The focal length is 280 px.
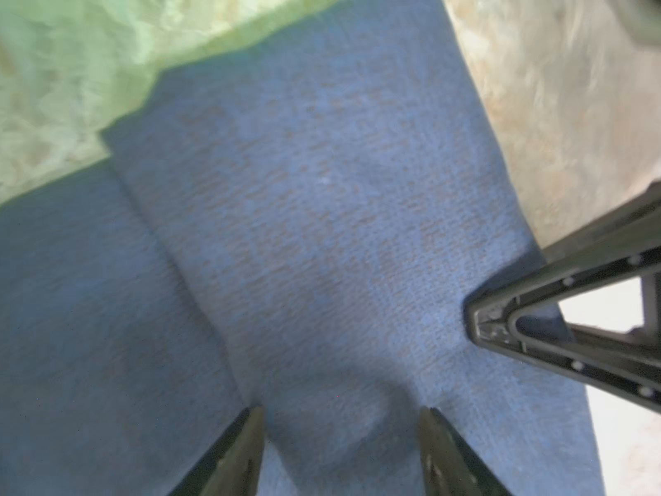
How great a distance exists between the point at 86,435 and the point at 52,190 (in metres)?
0.076

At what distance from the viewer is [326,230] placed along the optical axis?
0.299 feet

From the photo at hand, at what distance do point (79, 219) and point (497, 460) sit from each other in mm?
177

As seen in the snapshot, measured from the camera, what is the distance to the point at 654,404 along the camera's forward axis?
0.247 feet

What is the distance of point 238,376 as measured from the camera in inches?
3.69

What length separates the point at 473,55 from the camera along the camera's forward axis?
11.4 centimetres

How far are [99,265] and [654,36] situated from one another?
10.46 inches

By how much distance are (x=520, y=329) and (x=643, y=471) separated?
0.155 m

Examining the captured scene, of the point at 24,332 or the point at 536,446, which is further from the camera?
the point at 536,446

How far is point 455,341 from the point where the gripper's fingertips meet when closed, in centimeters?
4.9

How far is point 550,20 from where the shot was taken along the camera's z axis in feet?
0.402

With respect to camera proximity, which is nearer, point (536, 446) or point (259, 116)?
point (259, 116)

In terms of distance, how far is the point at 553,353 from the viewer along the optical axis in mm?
90

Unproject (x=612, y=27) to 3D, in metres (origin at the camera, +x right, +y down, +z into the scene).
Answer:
(0.137, -0.101, 0.129)

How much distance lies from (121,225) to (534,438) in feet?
0.593

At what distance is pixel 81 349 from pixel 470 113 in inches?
6.33

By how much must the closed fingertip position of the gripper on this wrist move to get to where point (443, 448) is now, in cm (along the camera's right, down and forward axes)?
(2.5, -0.2, -2.1)

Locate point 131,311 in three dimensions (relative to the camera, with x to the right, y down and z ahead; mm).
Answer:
(-66, 20, 97)

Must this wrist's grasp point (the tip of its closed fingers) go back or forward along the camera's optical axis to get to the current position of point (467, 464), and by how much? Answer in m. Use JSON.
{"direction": "back", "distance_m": 0.030}

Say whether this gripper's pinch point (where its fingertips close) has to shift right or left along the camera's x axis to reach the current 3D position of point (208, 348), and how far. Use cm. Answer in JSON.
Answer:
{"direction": "left", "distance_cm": 4.9}

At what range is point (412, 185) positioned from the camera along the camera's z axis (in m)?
0.097

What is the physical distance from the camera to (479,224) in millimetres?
106

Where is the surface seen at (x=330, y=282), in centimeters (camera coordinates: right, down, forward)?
(0.0, 1.1, 9.5)

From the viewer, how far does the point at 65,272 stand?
93mm

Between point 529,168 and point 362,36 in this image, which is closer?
point 362,36
